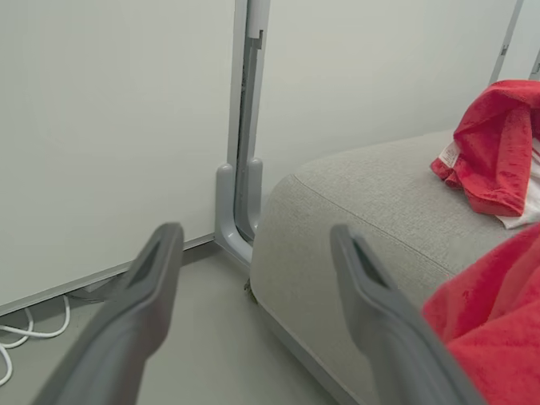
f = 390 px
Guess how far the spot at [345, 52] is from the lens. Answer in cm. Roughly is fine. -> 87 cm.
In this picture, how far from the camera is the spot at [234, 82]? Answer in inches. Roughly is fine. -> 29 in.
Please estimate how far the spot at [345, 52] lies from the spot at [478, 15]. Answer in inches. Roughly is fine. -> 23 in.
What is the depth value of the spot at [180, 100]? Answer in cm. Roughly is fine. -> 68 cm.
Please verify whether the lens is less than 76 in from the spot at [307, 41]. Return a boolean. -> True
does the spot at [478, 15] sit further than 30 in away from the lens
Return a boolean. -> True
